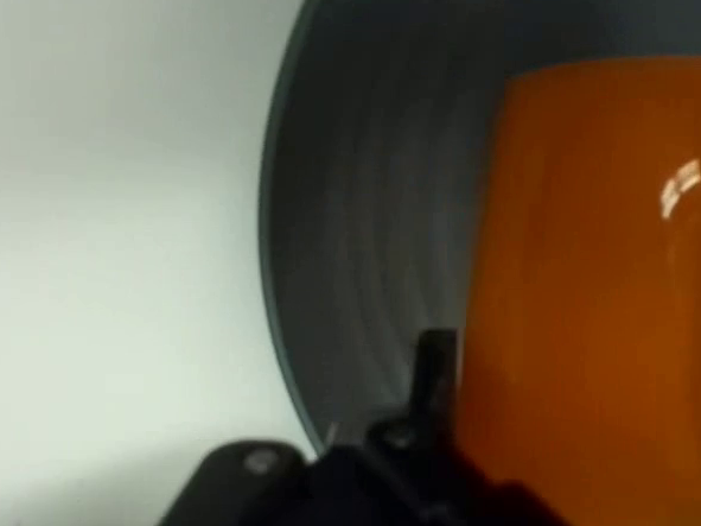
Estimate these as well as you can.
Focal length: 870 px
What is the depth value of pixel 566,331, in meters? 0.137 meters.
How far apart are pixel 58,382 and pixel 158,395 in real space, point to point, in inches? 1.0 inches.
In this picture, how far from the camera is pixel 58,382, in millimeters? 245 millimeters.
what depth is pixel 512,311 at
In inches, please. 5.7 inches.
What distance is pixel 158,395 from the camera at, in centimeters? 24.5 centimeters.
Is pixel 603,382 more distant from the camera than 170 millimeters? No.
